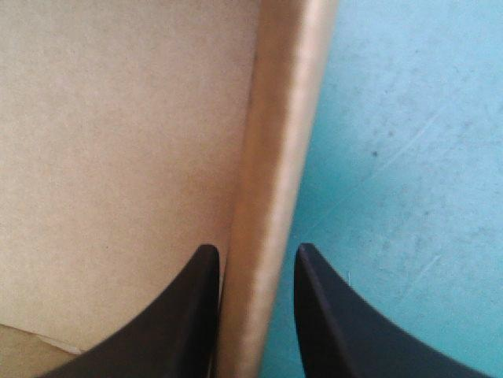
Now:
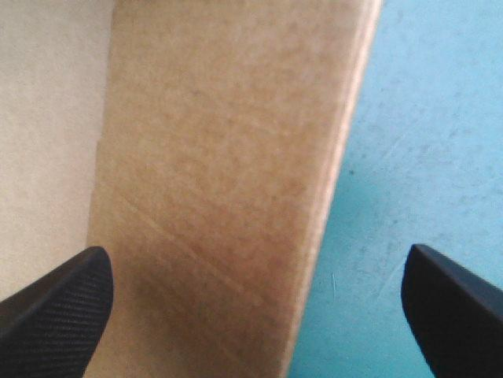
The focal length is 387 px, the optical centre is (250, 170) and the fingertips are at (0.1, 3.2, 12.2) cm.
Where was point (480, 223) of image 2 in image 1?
out of view
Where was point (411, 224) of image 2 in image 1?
[446, 217]
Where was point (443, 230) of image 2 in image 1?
[485, 224]
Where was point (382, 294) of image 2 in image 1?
[407, 297]
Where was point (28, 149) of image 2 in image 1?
out of view
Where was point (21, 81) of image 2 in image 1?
out of view
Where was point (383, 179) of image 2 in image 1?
[414, 163]
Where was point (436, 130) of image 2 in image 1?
[483, 102]
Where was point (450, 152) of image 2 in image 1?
[499, 129]
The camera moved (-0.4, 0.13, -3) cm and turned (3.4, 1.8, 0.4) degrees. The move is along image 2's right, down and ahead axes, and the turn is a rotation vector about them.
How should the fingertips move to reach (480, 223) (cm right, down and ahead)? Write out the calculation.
Match in image 1: out of view, so can't triangulate
Depth by eye ≈ 18.2 cm
Right of the camera = (x − centre x) × depth / focal length = (480 − 250) × 18.2 / 387 = 10.8 cm
Down from the camera = (y − centre y) × depth / focal length = (223 − 170) × 18.2 / 387 = 2.5 cm
Offset = (right, down, depth) − fingertips = (10.8, 2.5, 18.2) − (0.1, 3.2, 12.2) = (10.7, -0.7, 6.0) cm
Would the fingertips close on that exact spot? no
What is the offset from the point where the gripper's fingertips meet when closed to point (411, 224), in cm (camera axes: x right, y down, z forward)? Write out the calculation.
Match in image 1: (446, 217)
Lens distortion: small
Without the rotation = (446, 217) rotated by (-3.4, -1.8, -0.4) degrees = (433, 238)
Shift in x = 433 − 411 = 22 px
Pixels from centre = 433 − 250 = 183 px
Depth = (focal length × move right − pixels from centre × move ahead) / shift = (387 × (-0.4) − 183 × (-3)) / 22 = (-154.8 − (-549)) / 22 = 394.2 / 22 = 17.9 cm
Right of the camera = (x − centre x) × depth / focal length = (411 − 250) × 17.9 / 387 = 7.4 cm
Down from the camera = (y − centre y) × depth / focal length = (224 − 170) × 17.9 / 387 = 2.5 cm
Offset = (right, down, depth) − fingertips = (7.4, 2.5, 17.9) − (0.1, 3.2, 12.2) = (7.3, -0.7, 5.7) cm
Would the fingertips close on that exact spot? no
